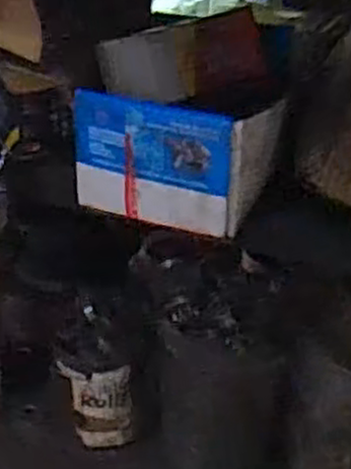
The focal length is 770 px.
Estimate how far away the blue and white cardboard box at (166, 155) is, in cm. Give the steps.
Endpoints: (75, 160), (272, 169)
Real size ≈ 21.8 cm
Size in the image = √((272 − 75)² + (169 − 160)²) = 197 px
Distance = focal length × real size ÷ size in the image = 770 × 21.8 ÷ 197 = 85.2 cm
